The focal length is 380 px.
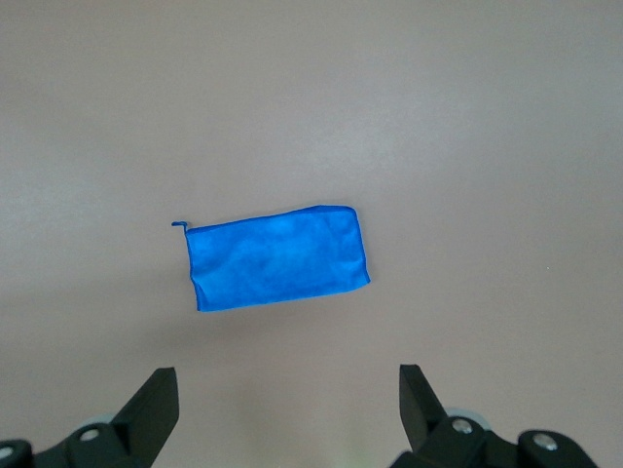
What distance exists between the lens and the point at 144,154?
622 mm

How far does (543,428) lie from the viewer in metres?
0.675

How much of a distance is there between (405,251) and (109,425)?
1.874 ft

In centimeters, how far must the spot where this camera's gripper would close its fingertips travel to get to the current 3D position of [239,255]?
48.6

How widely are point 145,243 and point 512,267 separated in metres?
0.629

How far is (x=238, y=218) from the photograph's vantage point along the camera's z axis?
2.090 ft

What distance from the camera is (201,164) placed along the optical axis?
62.4 cm

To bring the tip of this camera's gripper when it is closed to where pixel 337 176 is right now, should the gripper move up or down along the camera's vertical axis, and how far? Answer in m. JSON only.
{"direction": "up", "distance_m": 0.157}

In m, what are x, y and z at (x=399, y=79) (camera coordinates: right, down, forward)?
(0.139, -0.253, 0.608)

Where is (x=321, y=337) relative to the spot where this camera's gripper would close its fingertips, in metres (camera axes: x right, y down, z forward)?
(0.024, 0.119, 0.495)

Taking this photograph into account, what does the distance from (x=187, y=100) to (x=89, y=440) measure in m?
0.598

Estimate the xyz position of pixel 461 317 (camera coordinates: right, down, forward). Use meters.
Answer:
(0.257, 0.142, 0.653)

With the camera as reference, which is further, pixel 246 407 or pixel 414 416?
pixel 246 407

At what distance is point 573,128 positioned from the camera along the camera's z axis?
24.29 inches

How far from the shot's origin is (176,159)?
623 mm

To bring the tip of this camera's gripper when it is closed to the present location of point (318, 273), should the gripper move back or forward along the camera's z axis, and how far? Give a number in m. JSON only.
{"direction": "forward", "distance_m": 0.476}

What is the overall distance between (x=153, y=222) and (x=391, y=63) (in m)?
0.473

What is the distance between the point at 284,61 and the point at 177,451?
70.7cm

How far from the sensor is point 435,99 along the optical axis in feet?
2.007

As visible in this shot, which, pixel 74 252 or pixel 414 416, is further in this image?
pixel 74 252

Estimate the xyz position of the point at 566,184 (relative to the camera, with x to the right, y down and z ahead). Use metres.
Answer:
(0.423, -0.085, 0.627)

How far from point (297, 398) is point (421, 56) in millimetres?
618

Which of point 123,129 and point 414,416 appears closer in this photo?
point 414,416

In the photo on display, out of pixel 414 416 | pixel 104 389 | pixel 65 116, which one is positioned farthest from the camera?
pixel 104 389

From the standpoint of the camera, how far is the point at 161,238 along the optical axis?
63.8 cm

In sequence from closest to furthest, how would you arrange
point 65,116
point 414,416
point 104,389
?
point 414,416 < point 65,116 < point 104,389

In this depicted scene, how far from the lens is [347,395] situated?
0.670m
